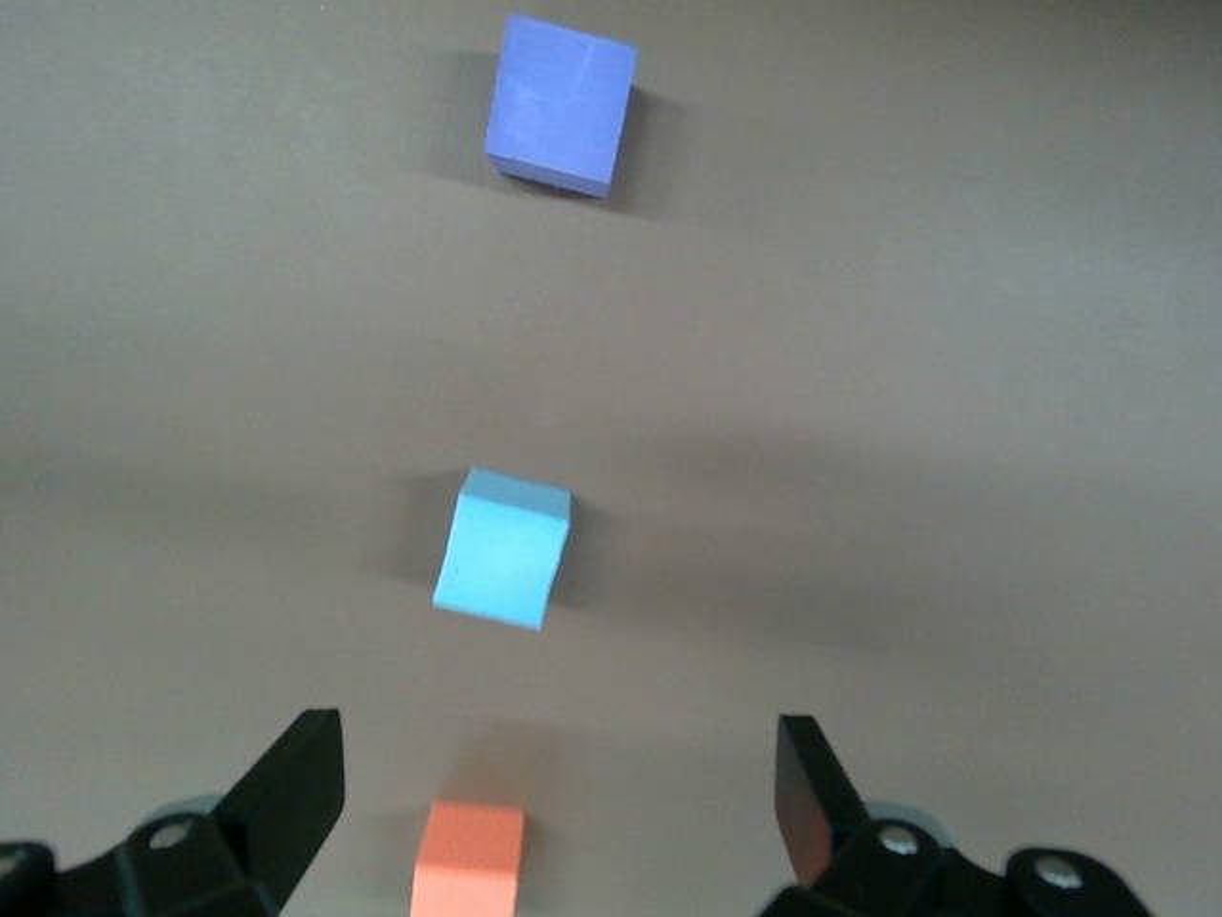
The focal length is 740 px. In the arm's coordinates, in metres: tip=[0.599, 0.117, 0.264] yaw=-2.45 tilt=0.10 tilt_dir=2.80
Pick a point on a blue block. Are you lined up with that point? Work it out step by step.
Blue block: pixel (562, 77)
Going straight down, the gripper lands at: (568, 468)
Gap right in the picture ≈ 0.001 m
Gap up in the picture ≈ 0.195 m
Picture right, in the arm's axes = (cos(yaw), sin(yaw)) = (cos(-2.45), sin(-2.45)) = (-0.770, -0.638)
Picture up, in the arm's axes = (-sin(yaw), cos(yaw)) = (0.638, -0.770)
Move = gap right * picture right + gap up * picture up = 0.001 * (-0.770, -0.638) + 0.195 * (0.638, -0.770) = (0.124, -0.151) m
Goal = tip + move = (0.599, 0.117) + (0.124, -0.151) = (0.723, -0.034) m
Distance to move = sqrt(0.124^2 + (-0.151)^2) = 0.195 m
Lined up (within 0.02 m)? 0.195 >= 0.02, so no
